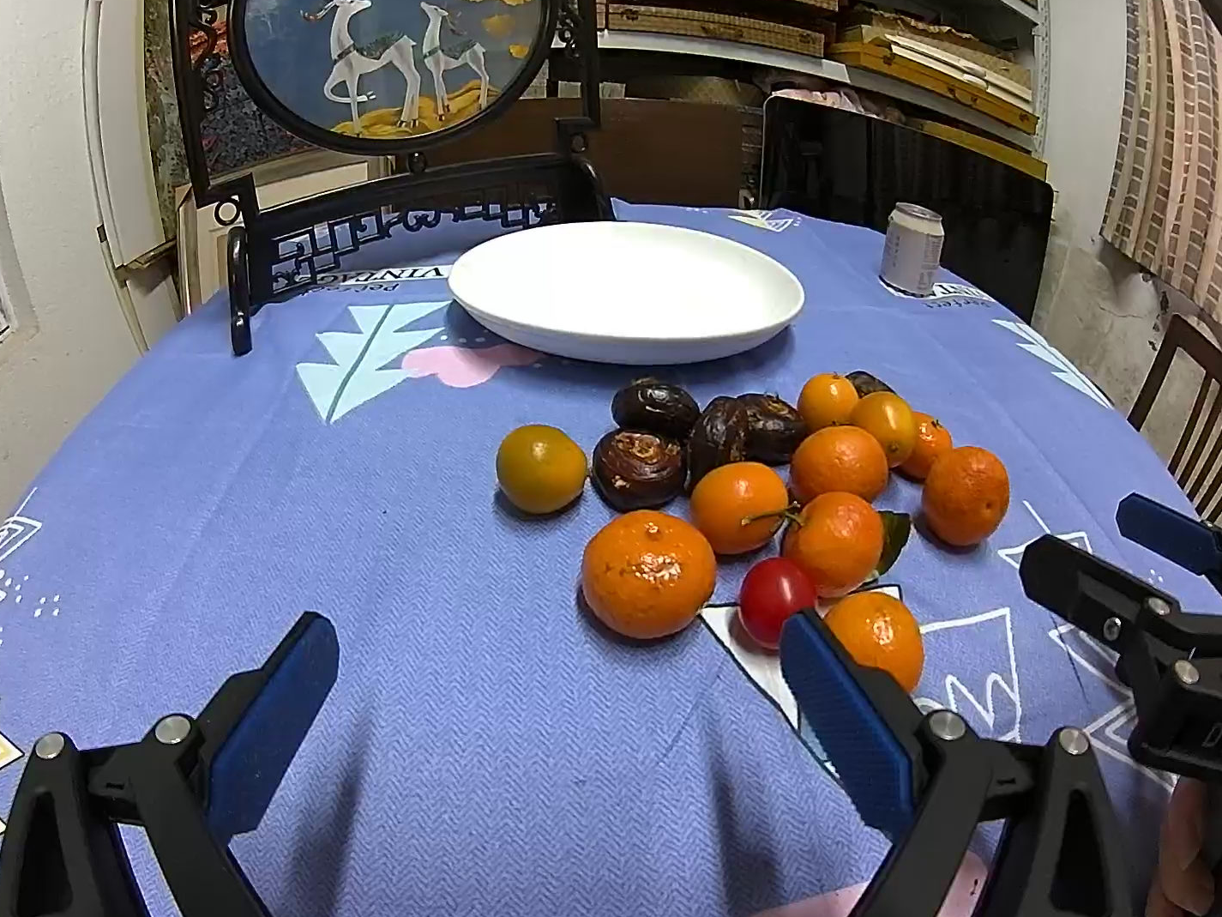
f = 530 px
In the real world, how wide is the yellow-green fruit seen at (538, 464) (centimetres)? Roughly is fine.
4
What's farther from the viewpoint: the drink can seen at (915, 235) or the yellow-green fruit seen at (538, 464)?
drink can
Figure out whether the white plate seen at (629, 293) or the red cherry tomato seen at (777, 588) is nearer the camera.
red cherry tomato
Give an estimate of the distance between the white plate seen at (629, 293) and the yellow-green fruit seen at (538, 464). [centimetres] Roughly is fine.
24
